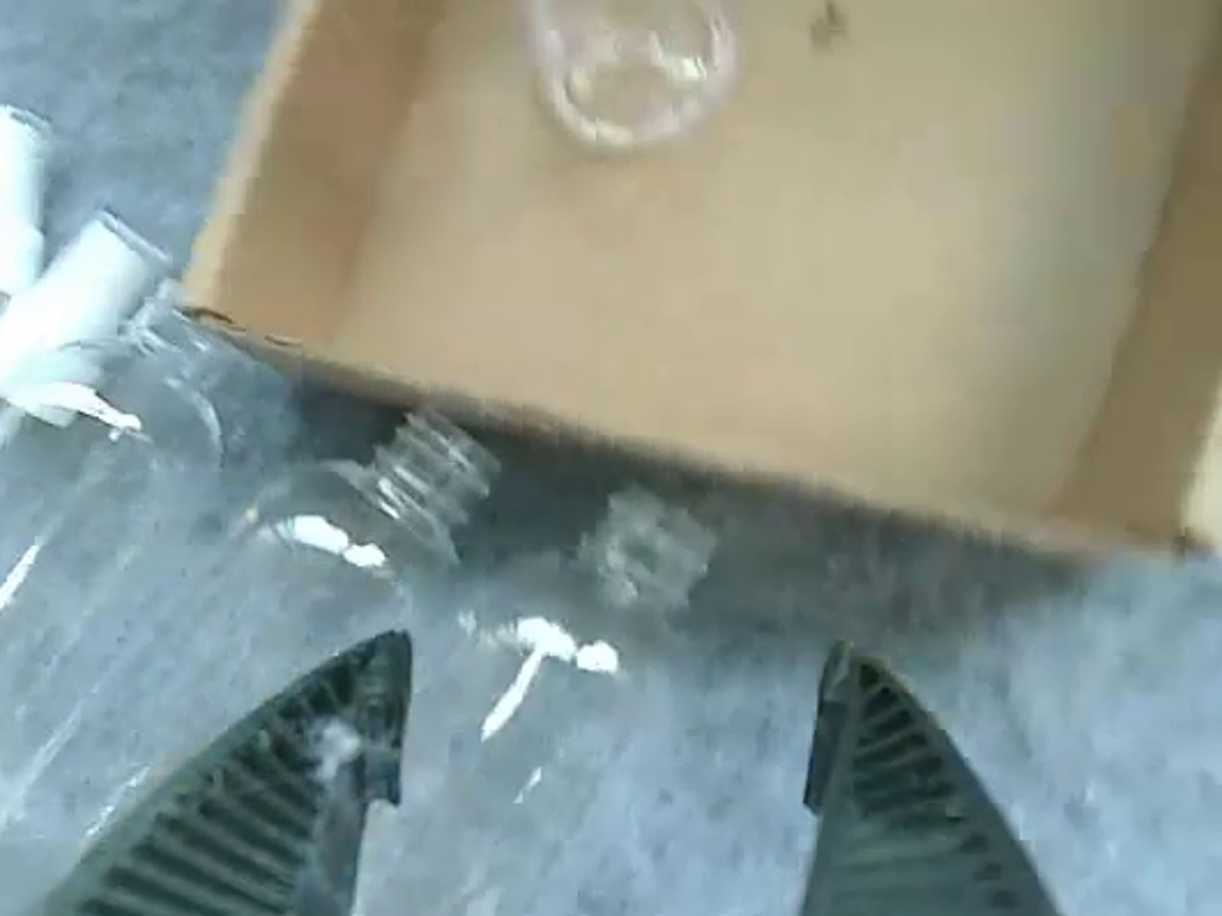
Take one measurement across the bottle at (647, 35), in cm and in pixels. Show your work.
Actual size ≈ 4.0 cm
Edges: (530, 35), (735, 35)
Apparent size = 735 - 530 = 205 px
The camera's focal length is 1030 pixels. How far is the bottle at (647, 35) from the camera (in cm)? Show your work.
Depth = focal length · actual size / apparent size = 1030 · 4.0 / 205 = 20.1 cm
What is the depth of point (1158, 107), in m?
0.174
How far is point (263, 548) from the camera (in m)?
0.200
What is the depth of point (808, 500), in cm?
17.5
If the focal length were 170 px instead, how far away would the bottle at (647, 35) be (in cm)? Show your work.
Depth = focal length · actual size / apparent size = 170 · 4.0 / 205 = 3.3 cm
